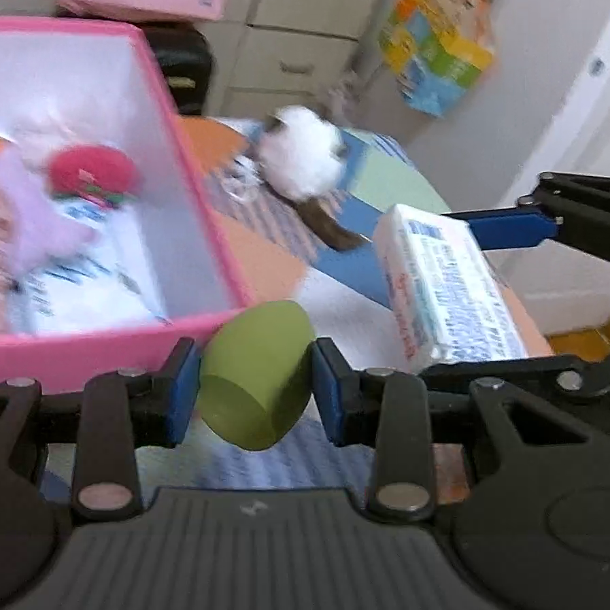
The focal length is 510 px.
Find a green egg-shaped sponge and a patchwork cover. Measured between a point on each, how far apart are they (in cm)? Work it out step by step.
Green egg-shaped sponge: at (255, 372), depth ≈ 14.7 cm
Patchwork cover: at (352, 315), depth ≈ 37.5 cm
Gap in the image plane ≈ 7.8 cm
Depth gap = 37.5 - 14.7 = 22.8 cm
Total distance = √(gap in the image plane² + depth gap²) = √(7.8² + 22.8²) = 24.1 cm
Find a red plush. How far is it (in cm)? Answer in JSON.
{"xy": [91, 169], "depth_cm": 34.9}
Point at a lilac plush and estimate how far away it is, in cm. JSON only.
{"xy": [33, 211], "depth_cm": 27.3}
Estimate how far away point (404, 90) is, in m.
1.011
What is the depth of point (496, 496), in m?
0.055
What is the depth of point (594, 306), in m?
1.355
